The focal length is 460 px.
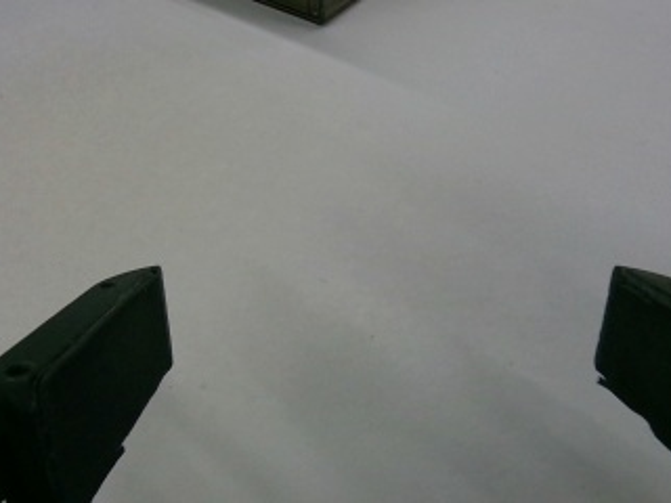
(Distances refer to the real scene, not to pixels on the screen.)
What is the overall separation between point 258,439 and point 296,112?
0.425ft

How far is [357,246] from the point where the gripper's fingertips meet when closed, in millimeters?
39

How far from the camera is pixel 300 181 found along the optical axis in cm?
16.8

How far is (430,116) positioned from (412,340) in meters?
0.099

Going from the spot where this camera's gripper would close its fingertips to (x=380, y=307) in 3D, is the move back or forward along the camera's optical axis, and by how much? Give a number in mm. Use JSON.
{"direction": "forward", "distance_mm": 25}

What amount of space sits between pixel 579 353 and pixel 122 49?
0.776 ft

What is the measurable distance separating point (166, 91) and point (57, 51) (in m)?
0.073

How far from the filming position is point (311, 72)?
8.10 inches

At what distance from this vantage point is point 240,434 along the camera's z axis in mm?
119

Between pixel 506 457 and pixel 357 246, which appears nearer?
pixel 506 457

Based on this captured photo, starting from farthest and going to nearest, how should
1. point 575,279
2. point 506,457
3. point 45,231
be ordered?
point 45,231 > point 575,279 > point 506,457

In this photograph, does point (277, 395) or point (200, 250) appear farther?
point (200, 250)

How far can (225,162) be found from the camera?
0.176m

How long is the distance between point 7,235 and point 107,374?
12.4 cm

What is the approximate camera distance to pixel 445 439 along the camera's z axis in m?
0.116

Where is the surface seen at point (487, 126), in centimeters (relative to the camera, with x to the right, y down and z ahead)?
(6.1, -5.0, 18.0)

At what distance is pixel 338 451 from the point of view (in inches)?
4.54

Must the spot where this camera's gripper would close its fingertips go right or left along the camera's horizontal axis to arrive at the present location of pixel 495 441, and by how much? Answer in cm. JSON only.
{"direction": "right", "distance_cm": 3.1}

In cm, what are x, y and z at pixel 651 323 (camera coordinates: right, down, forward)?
(5.3, 1.2, 7.6)

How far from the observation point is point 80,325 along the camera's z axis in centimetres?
6.7

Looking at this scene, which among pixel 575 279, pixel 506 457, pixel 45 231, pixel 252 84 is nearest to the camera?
pixel 506 457

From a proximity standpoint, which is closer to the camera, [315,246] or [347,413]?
[347,413]

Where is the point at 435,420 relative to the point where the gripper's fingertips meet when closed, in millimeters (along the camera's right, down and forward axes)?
(16, 38, 6)

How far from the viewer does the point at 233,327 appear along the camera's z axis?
136mm

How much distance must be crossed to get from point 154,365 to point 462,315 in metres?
0.087

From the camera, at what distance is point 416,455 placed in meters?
0.114

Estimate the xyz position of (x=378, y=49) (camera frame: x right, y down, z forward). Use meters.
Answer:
(0.020, -0.095, 0.213)
